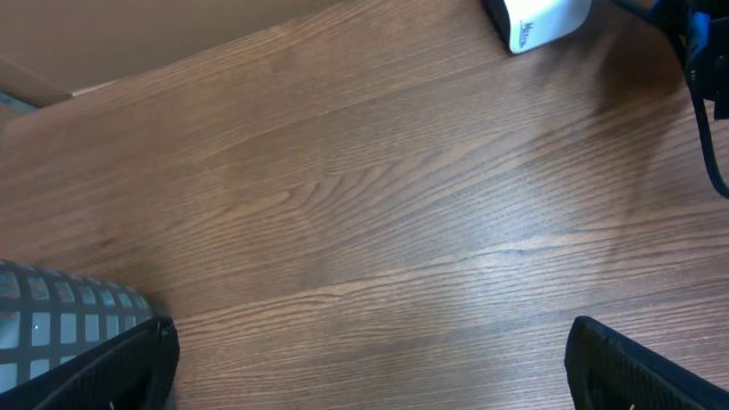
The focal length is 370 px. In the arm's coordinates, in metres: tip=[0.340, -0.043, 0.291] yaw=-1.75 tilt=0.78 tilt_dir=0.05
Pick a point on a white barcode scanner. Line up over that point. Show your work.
White barcode scanner: at (532, 22)
Where the gripper would land: (427, 325)
Gap right in the picture ≈ 0.125 m
Gap up in the picture ≈ 0.308 m
Picture right, in the arm's axes = (cos(yaw), sin(yaw)) = (cos(-1.75), sin(-1.75)) = (-0.178, -0.984)
Picture up, in the arm's axes = (-sin(yaw), cos(yaw)) = (0.984, -0.178)
Move = gap right * picture right + gap up * picture up = 0.125 * (-0.178, -0.984) + 0.308 * (0.984, -0.178) = (0.281, -0.178) m
New position = tip + move = (0.340, -0.043) + (0.281, -0.178) = (0.621, -0.221) m
Distance to move = sqrt(0.281^2 + (-0.178)^2) = 0.333 m
Lined up before the move (within 0.02 m)? 0.333 >= 0.02, so no
